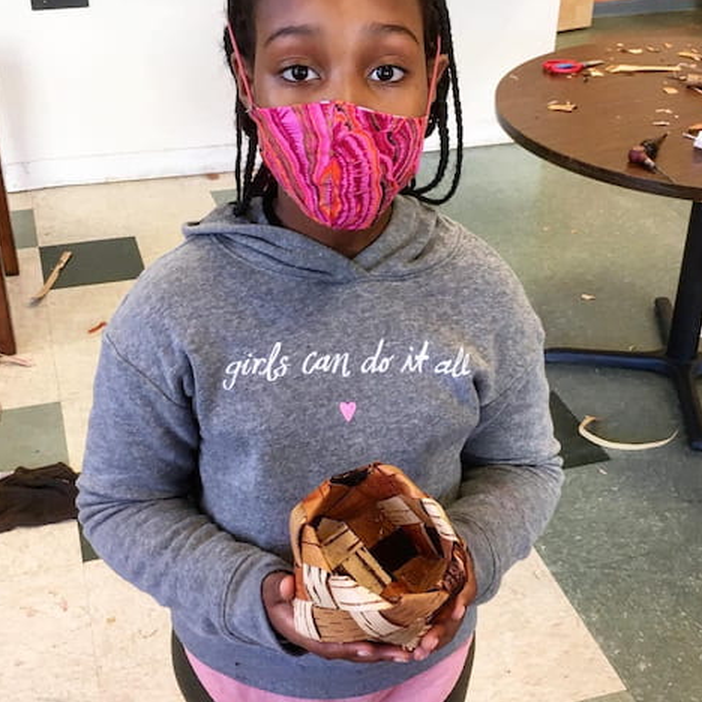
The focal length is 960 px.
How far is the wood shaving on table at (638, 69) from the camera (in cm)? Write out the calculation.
Endpoints: (606, 68), (681, 68)
True span ≈ 18.2 cm
Span in pixels = 681 − 606 = 75 px
Depth = focal length × true span ÷ span in pixels = 960 × 18.2 ÷ 75 = 233.0 cm
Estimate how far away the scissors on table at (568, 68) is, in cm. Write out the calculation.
Endpoints: (541, 65), (602, 65)
True span ≈ 14.6 cm
Span in pixels = 602 − 541 = 61 px
Depth = focal length × true span ÷ span in pixels = 960 × 14.6 ÷ 61 = 229.8 cm
